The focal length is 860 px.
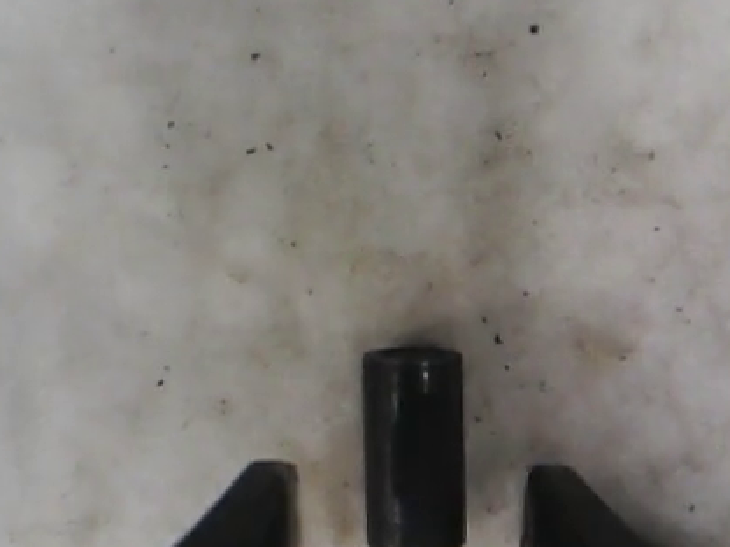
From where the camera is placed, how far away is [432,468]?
0.151 m

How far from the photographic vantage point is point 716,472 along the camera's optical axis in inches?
6.11

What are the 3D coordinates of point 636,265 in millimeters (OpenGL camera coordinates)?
(50, 1, -157)

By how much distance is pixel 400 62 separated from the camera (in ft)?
0.543

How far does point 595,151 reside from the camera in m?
0.158

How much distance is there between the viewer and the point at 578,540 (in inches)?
3.58

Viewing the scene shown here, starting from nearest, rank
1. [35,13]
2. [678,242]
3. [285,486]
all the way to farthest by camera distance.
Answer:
1. [285,486]
2. [678,242]
3. [35,13]

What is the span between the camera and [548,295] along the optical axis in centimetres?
16.1

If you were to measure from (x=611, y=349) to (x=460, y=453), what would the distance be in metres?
0.034

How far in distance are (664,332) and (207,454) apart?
92 mm

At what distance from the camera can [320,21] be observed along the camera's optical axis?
0.554ft

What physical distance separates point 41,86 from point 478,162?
0.298 feet

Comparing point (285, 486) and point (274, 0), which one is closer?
point (285, 486)

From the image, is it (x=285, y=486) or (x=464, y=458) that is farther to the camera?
(x=464, y=458)

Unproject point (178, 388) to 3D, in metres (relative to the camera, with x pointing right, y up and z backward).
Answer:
(-0.038, -0.023, -0.176)

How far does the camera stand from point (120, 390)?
0.586 ft

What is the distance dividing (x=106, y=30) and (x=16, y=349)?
0.223 ft

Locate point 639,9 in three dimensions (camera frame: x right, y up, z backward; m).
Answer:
(0.050, 0.048, -0.156)

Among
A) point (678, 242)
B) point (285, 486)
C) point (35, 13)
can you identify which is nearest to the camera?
point (285, 486)

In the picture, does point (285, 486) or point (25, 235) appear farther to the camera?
point (25, 235)

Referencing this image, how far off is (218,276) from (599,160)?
0.077 meters

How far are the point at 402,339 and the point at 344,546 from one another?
42 millimetres

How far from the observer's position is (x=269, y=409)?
0.565 ft
